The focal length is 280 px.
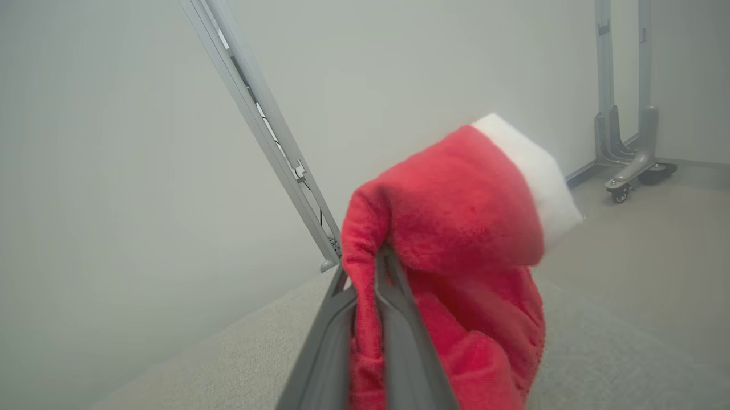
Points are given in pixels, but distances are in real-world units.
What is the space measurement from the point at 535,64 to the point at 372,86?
1.553 feet

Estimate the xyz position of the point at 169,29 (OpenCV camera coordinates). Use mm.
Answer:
(-353, -364, 495)

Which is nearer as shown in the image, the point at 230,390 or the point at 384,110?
the point at 230,390

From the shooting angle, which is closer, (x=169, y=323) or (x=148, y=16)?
(x=148, y=16)

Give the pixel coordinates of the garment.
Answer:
(455,228)

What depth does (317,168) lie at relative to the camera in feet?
2.166

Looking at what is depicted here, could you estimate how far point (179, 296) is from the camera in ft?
2.086

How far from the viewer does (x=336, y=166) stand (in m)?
0.673

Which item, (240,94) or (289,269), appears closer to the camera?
(240,94)

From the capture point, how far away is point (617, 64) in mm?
792

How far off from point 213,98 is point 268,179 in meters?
0.188

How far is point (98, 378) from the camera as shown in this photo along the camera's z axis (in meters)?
0.624

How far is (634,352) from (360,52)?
2.167 feet

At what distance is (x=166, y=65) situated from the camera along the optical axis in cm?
51.1

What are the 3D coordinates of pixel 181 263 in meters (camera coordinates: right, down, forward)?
(-0.404, 0.076, 0.617)

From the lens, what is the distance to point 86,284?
0.565m

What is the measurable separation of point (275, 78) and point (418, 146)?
363 mm

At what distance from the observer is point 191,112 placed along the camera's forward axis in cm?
54.6
